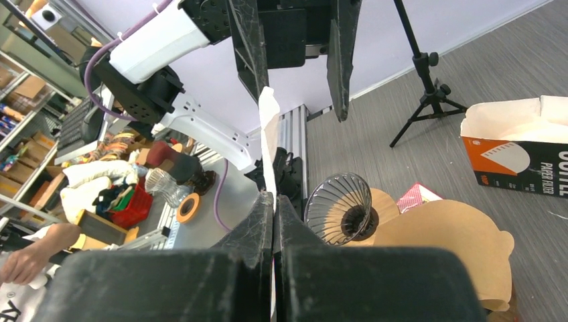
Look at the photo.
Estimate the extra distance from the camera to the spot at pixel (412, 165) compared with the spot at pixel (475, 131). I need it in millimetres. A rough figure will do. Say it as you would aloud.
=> One hundred sixty-four millimetres.
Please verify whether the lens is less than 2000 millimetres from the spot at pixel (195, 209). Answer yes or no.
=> Yes.
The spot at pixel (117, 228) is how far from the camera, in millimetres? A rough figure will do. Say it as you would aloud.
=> Two thousand eight hundred nineteen millimetres.
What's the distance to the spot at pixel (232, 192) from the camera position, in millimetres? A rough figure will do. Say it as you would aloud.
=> Eight hundred forty-seven millimetres.
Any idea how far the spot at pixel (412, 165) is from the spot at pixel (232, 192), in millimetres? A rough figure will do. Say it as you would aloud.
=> Four hundred ninety-nine millimetres.
